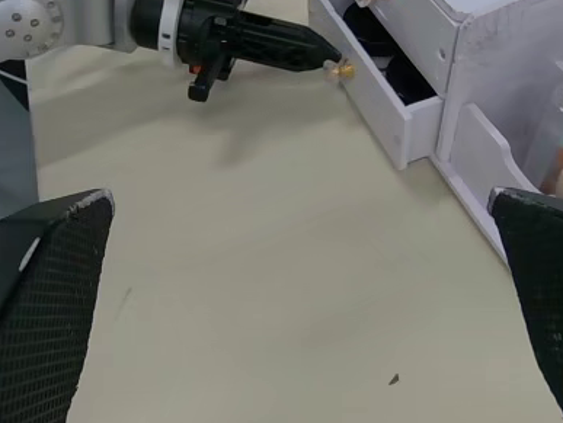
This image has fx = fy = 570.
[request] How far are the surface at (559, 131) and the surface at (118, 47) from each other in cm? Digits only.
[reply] 27.4
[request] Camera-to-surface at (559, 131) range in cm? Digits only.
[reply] 27.1
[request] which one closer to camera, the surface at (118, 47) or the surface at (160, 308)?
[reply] surface at (160, 308)
